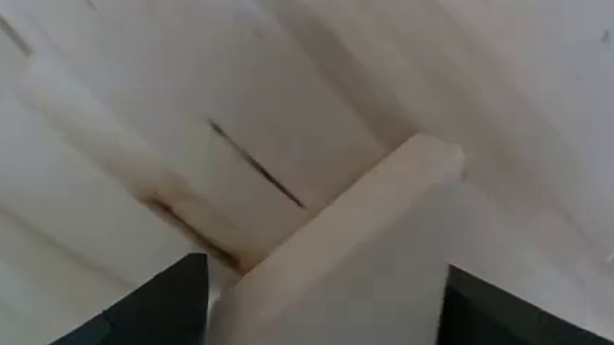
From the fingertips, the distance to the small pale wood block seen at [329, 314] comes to 1 inch.
